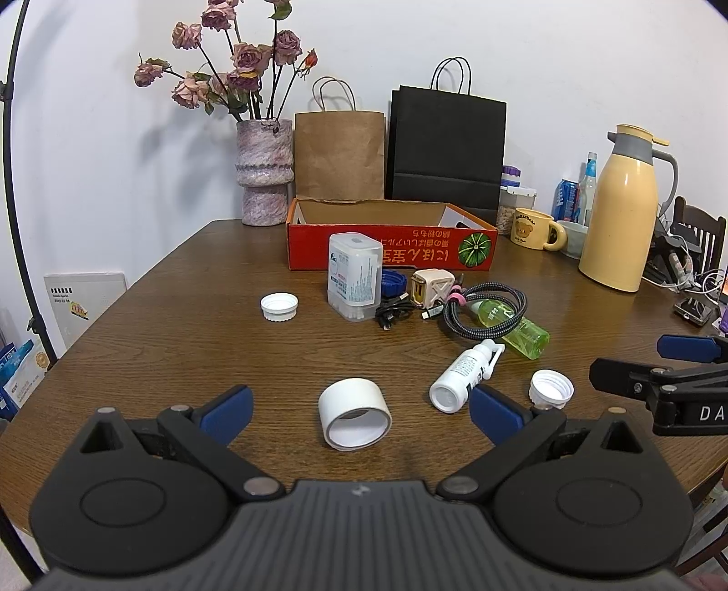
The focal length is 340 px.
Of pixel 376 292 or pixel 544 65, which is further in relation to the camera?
pixel 544 65

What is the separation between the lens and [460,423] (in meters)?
0.237

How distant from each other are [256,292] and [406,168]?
1.460 feet

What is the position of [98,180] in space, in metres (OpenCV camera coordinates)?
(-0.767, -0.360, 0.720)

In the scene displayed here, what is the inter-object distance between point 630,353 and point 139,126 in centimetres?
112.9

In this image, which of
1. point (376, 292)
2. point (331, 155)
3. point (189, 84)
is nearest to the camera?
point (376, 292)

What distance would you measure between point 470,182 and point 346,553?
768 mm

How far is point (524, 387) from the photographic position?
274mm

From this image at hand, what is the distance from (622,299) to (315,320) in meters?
0.521

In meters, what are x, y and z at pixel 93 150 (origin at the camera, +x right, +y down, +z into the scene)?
(-0.780, -0.444, 0.676)

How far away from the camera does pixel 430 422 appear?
239 millimetres

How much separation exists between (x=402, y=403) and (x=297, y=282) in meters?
0.257

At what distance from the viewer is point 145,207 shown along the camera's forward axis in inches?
30.61

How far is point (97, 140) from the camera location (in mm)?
665

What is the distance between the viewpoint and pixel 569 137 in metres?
0.754

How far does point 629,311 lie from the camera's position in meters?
0.432

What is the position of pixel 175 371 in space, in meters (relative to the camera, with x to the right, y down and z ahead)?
(-0.168, 0.061, 0.270)

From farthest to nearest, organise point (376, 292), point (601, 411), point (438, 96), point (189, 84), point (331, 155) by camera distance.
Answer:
1. point (331, 155)
2. point (438, 96)
3. point (189, 84)
4. point (376, 292)
5. point (601, 411)

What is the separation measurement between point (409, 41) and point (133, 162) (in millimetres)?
785

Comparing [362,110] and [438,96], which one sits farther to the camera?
[362,110]

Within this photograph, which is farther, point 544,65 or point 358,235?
point 544,65

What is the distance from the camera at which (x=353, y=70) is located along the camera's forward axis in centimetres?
67.1

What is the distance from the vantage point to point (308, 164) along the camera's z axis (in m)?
0.724
